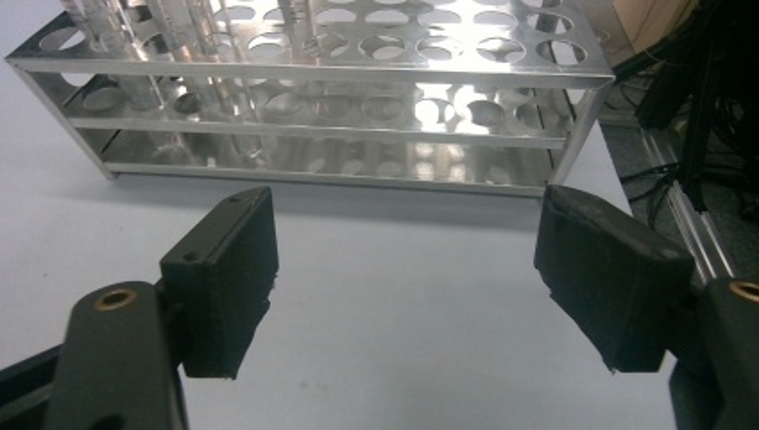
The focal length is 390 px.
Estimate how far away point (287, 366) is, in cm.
15.1
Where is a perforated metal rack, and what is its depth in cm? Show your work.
Position in the image: (296, 103)
Opposite edges: (40, 97), (604, 97)
Apparent span = 604 - 40 = 564 px
Actual span ~ 24.2 cm
Distance from the camera = focal length * actual span / apparent span = 390 * 24.2 / 564 = 16.7 cm
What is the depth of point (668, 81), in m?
1.132
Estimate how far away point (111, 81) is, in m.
0.195
